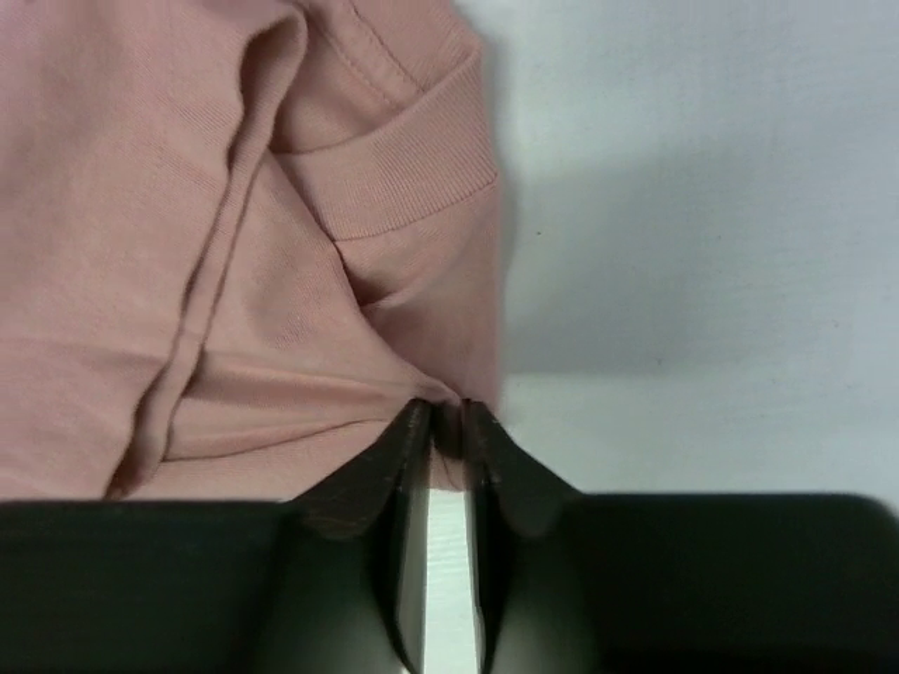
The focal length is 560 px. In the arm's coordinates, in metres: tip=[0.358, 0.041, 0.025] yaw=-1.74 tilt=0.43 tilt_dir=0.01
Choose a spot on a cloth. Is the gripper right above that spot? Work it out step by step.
Cloth: pixel (247, 188)
Where the gripper would land: (446, 402)
Gap right in the picture ≈ -0.049 m
Gap up in the picture ≈ 0.058 m
Picture right, in the arm's axes = (cos(yaw), sin(yaw)) = (cos(-1.74), sin(-1.74)) = (-0.168, -0.986)
Picture up, in the arm's axes = (-sin(yaw), cos(yaw)) = (0.986, -0.168)
Move = gap right × picture right + gap up × picture up = -0.049 × (-0.168, -0.986) + 0.058 × (0.986, -0.168) = (0.065, 0.039) m
Goal = tip + move = (0.358, 0.041) + (0.065, 0.039) = (0.423, 0.080) m
Length of the move = √(0.065² + 0.039²) = 0.076 m
Lined up (within 0.02 m)? 0.076 ≥ 0.02, so no
